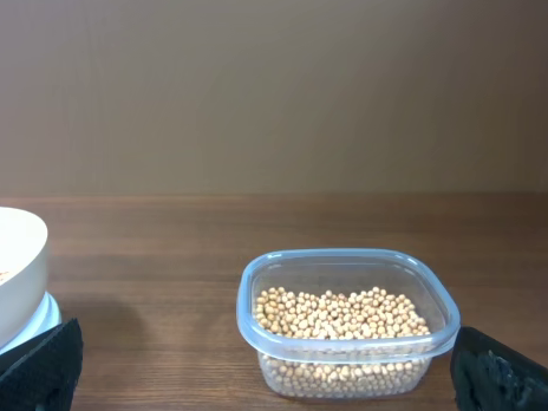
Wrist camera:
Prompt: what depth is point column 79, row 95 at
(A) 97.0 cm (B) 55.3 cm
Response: B

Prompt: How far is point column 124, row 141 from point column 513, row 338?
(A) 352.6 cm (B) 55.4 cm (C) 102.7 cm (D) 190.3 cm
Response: B

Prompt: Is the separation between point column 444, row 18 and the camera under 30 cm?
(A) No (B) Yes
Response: A

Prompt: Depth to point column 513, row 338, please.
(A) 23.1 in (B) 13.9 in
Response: B

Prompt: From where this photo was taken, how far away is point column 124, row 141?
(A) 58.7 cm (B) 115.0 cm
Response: A

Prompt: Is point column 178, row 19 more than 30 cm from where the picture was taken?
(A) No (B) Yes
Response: B

